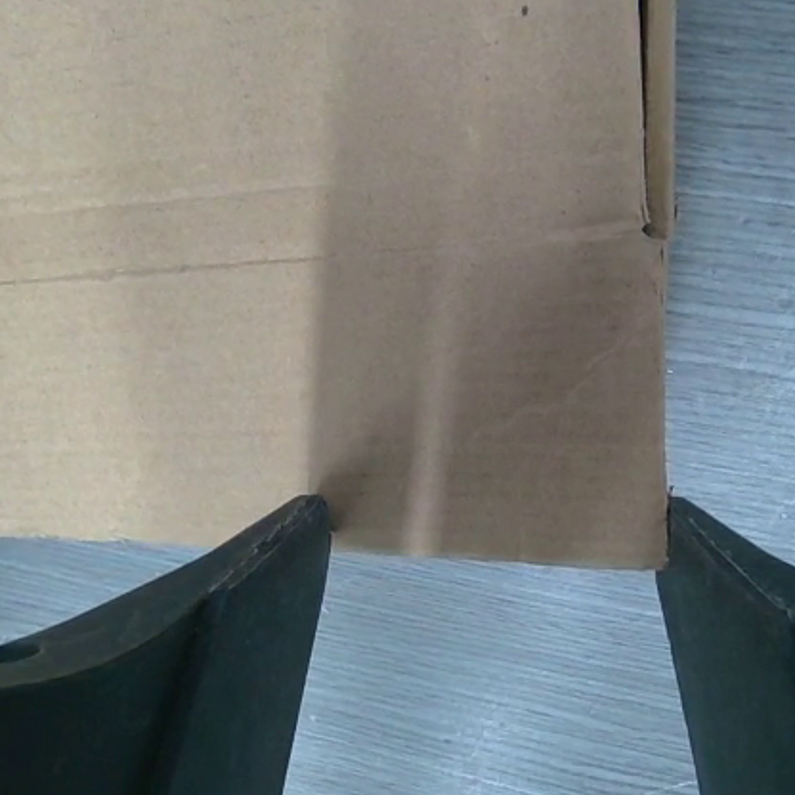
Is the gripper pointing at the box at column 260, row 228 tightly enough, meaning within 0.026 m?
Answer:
Nope
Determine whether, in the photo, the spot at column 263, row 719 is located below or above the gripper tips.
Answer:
Below
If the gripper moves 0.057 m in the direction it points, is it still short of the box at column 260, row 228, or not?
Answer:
Nope
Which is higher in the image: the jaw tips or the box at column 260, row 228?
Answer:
The box at column 260, row 228
